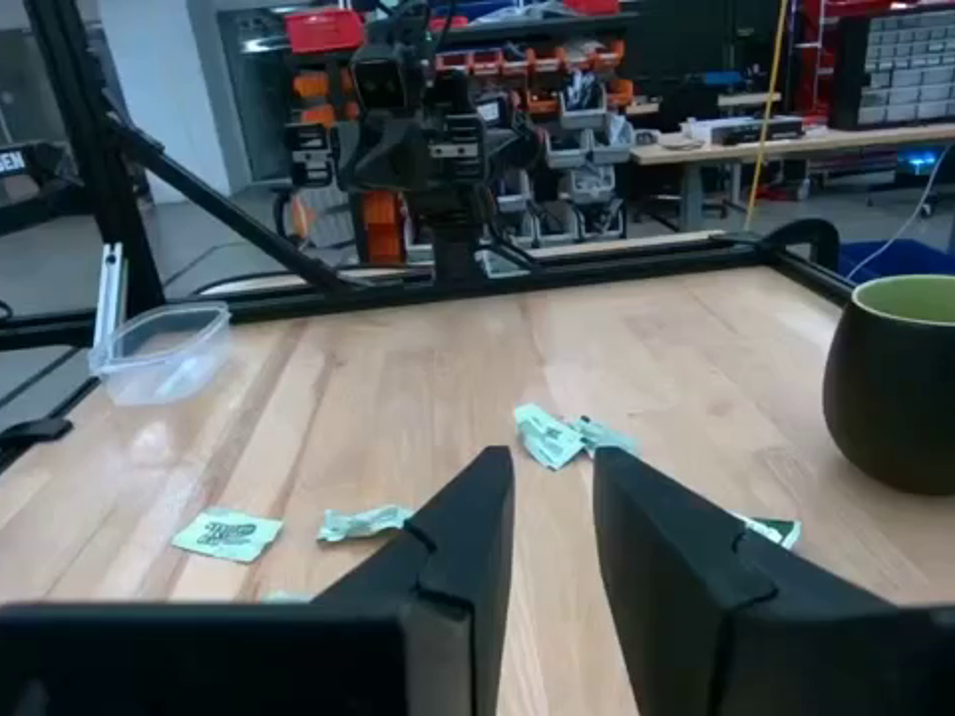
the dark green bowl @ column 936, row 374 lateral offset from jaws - 21.6 cm to the right
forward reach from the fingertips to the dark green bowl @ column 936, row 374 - 20.1 cm
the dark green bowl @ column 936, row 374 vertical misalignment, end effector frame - 6.3 cm down
